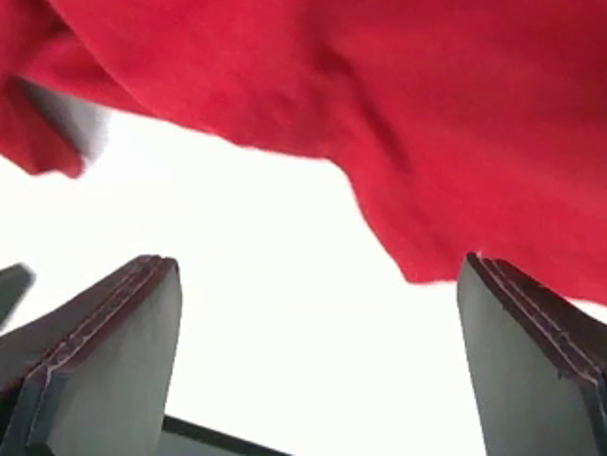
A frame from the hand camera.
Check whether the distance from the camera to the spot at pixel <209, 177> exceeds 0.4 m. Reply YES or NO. NO.
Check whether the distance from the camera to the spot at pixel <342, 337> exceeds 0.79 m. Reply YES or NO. NO.
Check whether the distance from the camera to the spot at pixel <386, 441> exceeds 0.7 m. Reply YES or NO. NO.
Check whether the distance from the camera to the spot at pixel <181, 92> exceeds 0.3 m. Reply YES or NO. NO.
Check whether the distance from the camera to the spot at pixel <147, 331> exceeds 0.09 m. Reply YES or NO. YES.
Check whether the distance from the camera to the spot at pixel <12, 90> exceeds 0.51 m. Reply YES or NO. NO.
